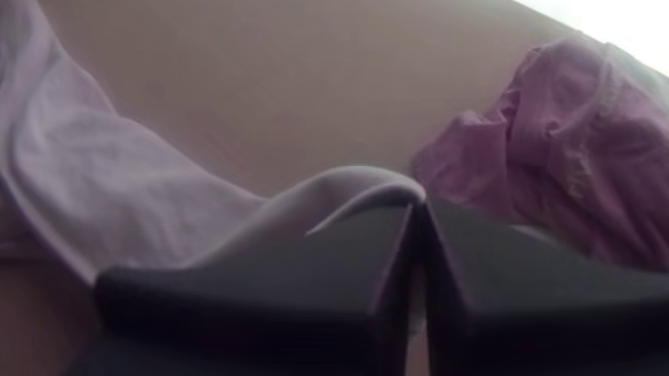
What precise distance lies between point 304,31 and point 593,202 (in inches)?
12.39

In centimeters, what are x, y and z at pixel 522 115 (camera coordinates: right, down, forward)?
(13.1, -4.8, 30.0)

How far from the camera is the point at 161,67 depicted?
1.370 ft

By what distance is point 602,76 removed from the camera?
0.29 meters

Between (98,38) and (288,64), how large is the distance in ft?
0.72

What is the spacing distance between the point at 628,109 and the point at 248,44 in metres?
0.35

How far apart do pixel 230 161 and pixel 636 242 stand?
32.0cm

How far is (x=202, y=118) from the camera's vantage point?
1.294 ft

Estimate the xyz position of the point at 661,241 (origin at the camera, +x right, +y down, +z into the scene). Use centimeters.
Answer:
(22.6, 5.1, 26.7)

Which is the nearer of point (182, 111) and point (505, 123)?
point (505, 123)

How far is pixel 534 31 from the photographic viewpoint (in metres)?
0.46

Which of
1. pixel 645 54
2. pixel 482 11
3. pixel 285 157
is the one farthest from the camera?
pixel 645 54

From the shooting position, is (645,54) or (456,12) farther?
(645,54)

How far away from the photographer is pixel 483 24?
458mm

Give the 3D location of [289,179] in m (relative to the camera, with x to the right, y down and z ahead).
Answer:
(-0.036, -0.006, 0.373)

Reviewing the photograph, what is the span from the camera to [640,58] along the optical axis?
601 millimetres

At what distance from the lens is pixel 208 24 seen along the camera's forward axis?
44.4 cm

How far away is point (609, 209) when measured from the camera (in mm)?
278

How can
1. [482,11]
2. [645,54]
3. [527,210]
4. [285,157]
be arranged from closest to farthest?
[527,210], [285,157], [482,11], [645,54]

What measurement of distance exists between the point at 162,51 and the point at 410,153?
0.26 m

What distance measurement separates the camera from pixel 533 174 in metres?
0.30

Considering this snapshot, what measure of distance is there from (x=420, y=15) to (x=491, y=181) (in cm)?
24.3

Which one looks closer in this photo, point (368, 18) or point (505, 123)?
point (505, 123)
